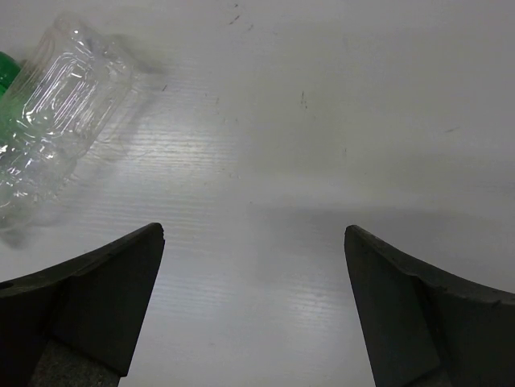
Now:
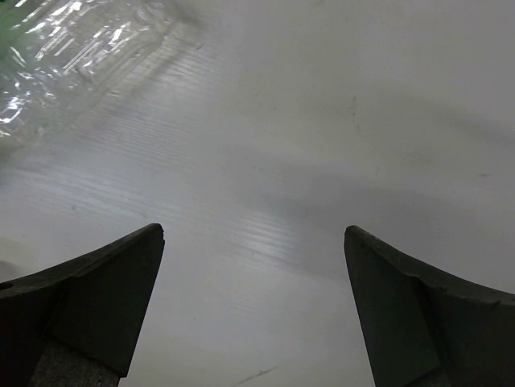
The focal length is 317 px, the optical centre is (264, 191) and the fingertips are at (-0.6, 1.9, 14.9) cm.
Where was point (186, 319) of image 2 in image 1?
[203, 347]
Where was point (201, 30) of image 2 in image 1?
[163, 74]
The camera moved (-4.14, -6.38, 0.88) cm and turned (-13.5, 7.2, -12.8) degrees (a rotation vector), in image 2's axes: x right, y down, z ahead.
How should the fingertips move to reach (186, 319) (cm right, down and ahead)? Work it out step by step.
Match in image 1: (203, 347)
Lens distortion: small
With the camera's turn undone = (203, 347) rotated by (13.5, -7.2, 12.8) degrees = (143, 246)
Parallax in y = 246 - 319 = -73 px
Pixels from centre = 246 - 191 = 55 px
Depth = (focal length * move down - pixels from centre * move ahead) / parallax = (317 * (-6.38) - 55 * 0.88) / (-73) = (-2022.46 - 48.4) / (-73) = -2070.86 / (-73) = 28.4 cm
Right of the camera ~ -7.1 cm
Down from the camera ~ 11.6 cm
Offset = (right, down, depth) - fingertips = (-7.1, 11.6, 28.4) - (-0.6, 1.9, 14.9) = (-6.5, 9.7, 13.5) cm
Between the fingers? no
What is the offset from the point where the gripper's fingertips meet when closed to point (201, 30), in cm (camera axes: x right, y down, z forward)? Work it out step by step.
Match in image 1: (163, 74)
Lens distortion: small
With the camera's turn undone = (163, 74) rotated by (13.5, -7.2, 12.8) degrees = (143, -59)
Parallax in y = -59 - 30 = -89 px
Pixels from centre = -59 - 191 = -250 px
Depth = (focal length * move down - pixels from centre * move ahead) / parallax = (317 * (-6.38) - (-250) * 0.88) / (-89) = (-2022.46 - (-220)) / (-89) = -1802.46 / (-89) = 20.3 cm
Right of the camera = (x - centre x) * depth / focal length = (201 - 264) * 20.3 / 317 = -4.0 cm
Down from the camera = (y - centre y) * depth / focal length = (30 - 191) * 20.3 / 317 = -10.3 cm
Offset = (right, down, depth) - fingertips = (-4.0, -10.3, 20.3) - (-0.6, 1.9, 14.9) = (-3.4, -12.2, 5.4) cm
Between the fingers? no
